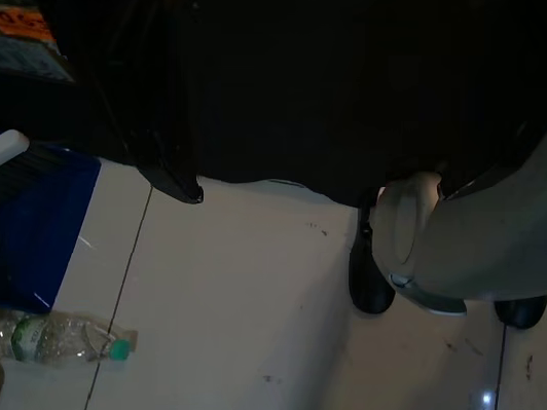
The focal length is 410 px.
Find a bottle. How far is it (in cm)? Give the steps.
Pixel: (57, 339)
Edges: (50, 314), (50, 364)
Apparent size = 364 - 314 = 50 px
Real size ≈ 7.2 cm
Distance = focal length · real size / apparent size = 410 · 7.2 / 50 = 59.0 cm
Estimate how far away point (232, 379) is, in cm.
58.7
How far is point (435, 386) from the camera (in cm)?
56.2
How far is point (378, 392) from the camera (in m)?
0.57
